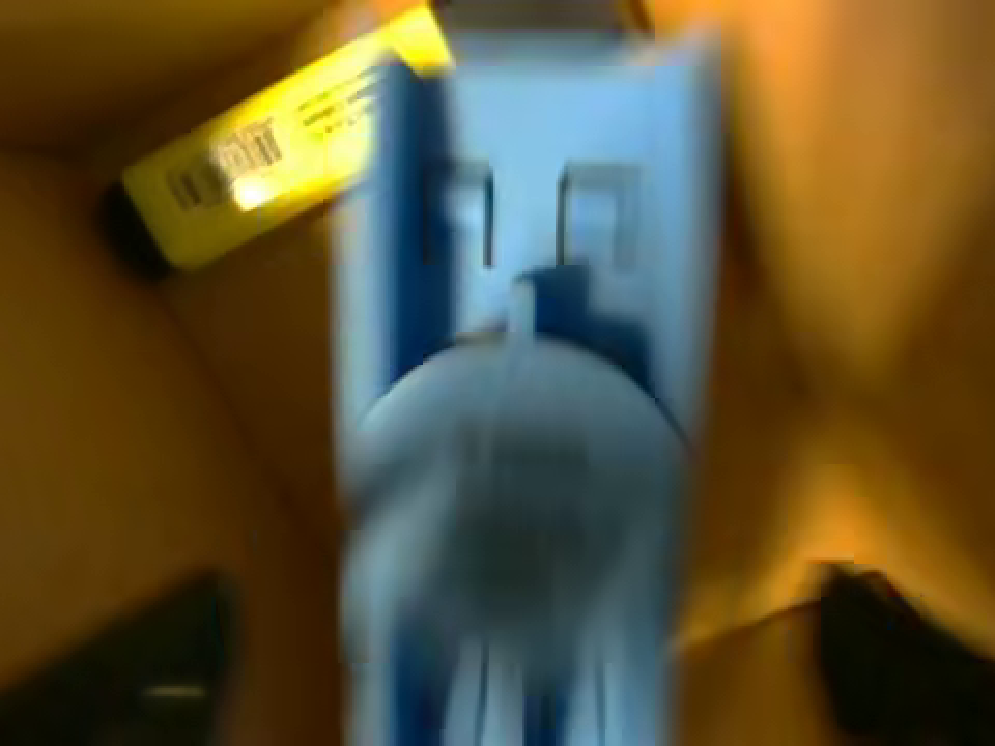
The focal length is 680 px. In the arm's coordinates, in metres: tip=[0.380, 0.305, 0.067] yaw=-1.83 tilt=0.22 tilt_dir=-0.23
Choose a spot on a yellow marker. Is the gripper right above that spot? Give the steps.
Yellow marker: pixel (270, 158)
Where the gripper would land: (519, 446)
Gap right in the image ≈ -0.056 m
Gap up in the image ≈ 0.069 m
Image right, in the arm's axes = (cos(yaw), sin(yaw)) = (cos(-1.83), sin(-1.83)) = (-0.256, -0.967)
Image up, in the arm's axes = (-sin(yaw), cos(yaw)) = (0.967, -0.256)
Move = gap right × image right + gap up × image up = -0.056 × (-0.256, -0.967) + 0.069 × (0.967, -0.256) = (0.081, 0.036) m
Target = tip + move = (0.380, 0.305) + (0.081, 0.036) = (0.461, 0.341) m
Length of the move = √(0.081² + 0.036²) = 0.089 m
Lined up (within 0.02 m)? 0.089 ≥ 0.02, so no
